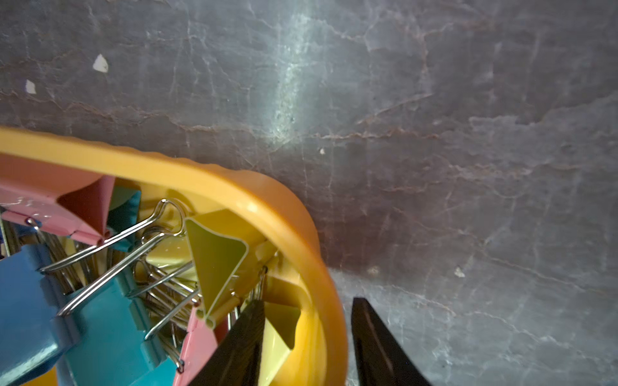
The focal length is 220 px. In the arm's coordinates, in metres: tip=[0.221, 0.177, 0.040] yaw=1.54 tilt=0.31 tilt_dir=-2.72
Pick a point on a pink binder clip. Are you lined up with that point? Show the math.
Pink binder clip: pixel (63, 196)
Spot straight below the gripper: (314, 272)
Offset right in the image ~ -0.099 m
Offset up in the image ~ 0.048 m
Image right, in the arm's axes = (cos(yaw), sin(yaw)) = (cos(1.54), sin(1.54)) = (0.031, 1.000)
Image up, in the arm's axes = (-sin(yaw), cos(yaw)) = (-1.000, 0.031)
Move = offset right * image right + offset up * image up = -0.099 * (0.031, 1.000) + 0.048 * (-1.000, 0.031) = (-0.051, -0.098) m
New position = tip + move = (0.221, 0.177) + (-0.051, -0.098) = (0.170, 0.079) m
Distance to move = sqrt((-0.051)**2 + (-0.098)**2) = 0.110 m
Lined up (within 0.02 m)? 0.110 >= 0.02, so no
